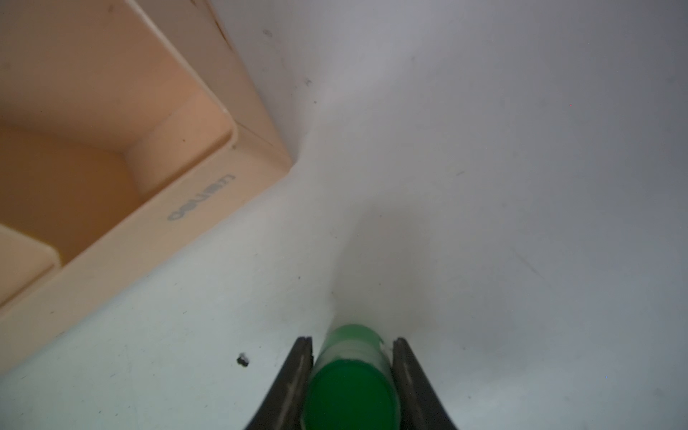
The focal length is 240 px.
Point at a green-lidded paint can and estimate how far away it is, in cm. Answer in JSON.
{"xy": [352, 400], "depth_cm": 7.1}
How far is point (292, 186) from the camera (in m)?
0.12
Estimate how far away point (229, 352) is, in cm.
12.2
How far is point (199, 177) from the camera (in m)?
0.08
